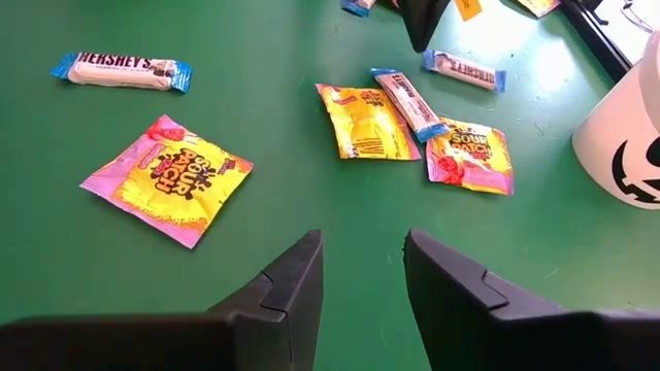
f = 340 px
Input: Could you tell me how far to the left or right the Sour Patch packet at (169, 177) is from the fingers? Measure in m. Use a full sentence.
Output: The horizontal offset in the image from the tool tip to the Sour Patch packet at (169, 177) is 0.122 m left.
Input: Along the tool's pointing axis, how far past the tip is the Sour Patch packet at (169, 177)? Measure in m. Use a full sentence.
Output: The forward distance from the fingertips along the tool axis to the Sour Patch packet at (169, 177) is 0.115 m.
